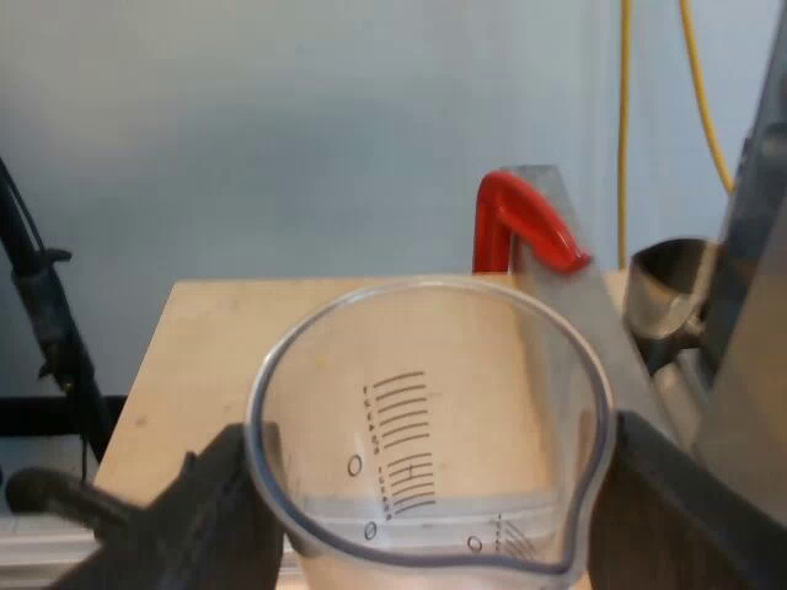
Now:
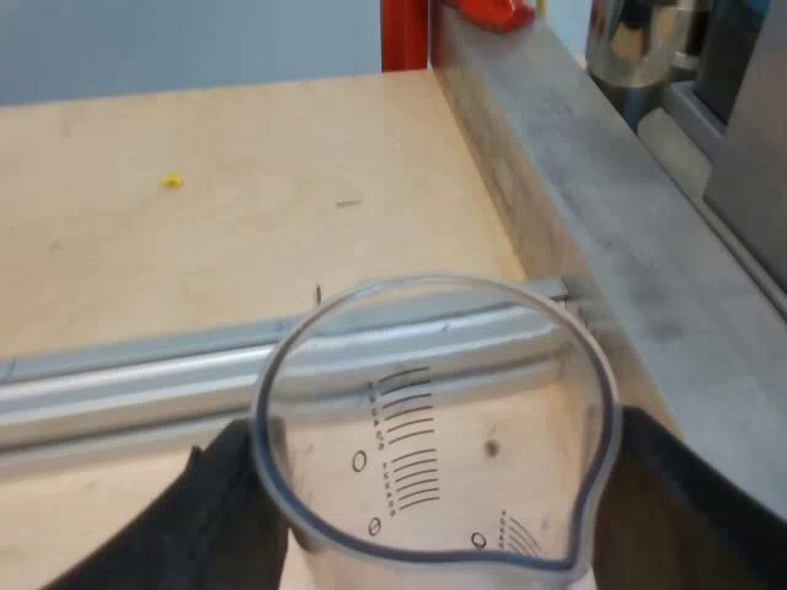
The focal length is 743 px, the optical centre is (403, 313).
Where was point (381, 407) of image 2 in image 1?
moved
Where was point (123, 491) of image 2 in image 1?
out of view
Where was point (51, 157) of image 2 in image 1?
[224, 331]
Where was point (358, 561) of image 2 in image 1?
moved
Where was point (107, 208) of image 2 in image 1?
hidden
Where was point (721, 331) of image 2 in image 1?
hidden
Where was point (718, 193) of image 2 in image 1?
[700, 448]
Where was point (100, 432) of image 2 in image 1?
hidden
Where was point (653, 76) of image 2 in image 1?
[672, 332]
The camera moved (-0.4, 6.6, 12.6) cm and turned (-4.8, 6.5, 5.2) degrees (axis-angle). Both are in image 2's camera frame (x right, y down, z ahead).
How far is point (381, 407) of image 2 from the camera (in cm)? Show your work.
Same point in image 1: it moved, so can't triangulate
Estimated depth ≈ 13.5 cm
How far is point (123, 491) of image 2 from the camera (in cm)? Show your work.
Same point in image 1: out of view, so can't triangulate
Estimated depth ≈ 24.5 cm
